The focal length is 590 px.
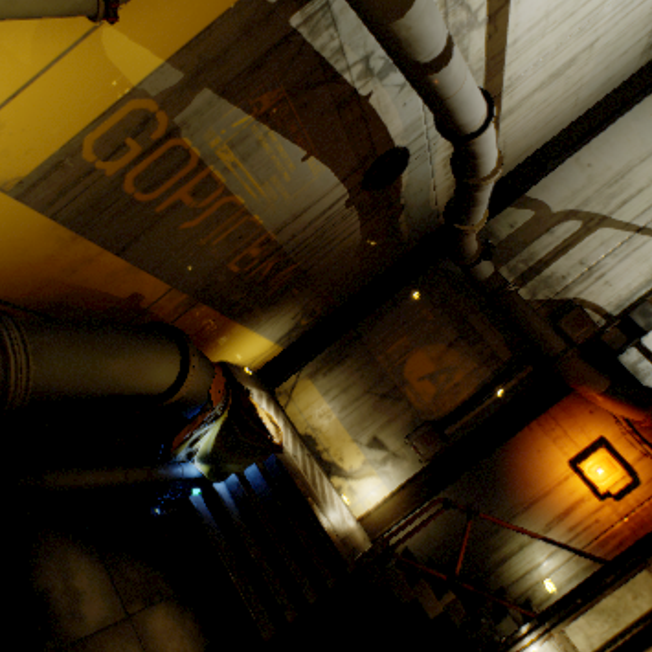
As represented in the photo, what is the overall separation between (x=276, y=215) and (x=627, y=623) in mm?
6770

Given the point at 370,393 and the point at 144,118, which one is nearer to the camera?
the point at 144,118

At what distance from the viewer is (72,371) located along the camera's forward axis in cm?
516

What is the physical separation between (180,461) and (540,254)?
776 cm

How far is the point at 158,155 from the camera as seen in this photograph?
533cm

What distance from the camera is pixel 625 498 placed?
10.7 meters

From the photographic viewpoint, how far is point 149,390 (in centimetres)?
641

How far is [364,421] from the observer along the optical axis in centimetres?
1188

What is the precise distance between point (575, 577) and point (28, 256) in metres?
9.94

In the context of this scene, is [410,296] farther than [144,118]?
Yes

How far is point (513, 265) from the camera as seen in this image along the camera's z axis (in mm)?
11816

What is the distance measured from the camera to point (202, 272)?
7659 mm

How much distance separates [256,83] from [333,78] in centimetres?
104

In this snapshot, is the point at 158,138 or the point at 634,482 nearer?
the point at 158,138

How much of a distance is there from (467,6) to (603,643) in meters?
7.95

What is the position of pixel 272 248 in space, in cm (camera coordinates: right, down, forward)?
(-79, -115, 833)

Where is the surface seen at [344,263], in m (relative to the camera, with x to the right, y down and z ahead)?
(0.29, -1.17, 10.49)

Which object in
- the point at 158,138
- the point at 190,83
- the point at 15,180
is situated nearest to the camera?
the point at 15,180

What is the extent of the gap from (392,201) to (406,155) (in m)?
1.23

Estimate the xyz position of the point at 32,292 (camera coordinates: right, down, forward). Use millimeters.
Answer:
(-3040, -362, 5837)

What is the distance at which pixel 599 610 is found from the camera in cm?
822

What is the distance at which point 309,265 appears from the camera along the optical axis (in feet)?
31.5

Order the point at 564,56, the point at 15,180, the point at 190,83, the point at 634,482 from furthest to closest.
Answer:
the point at 634,482 > the point at 564,56 > the point at 190,83 > the point at 15,180
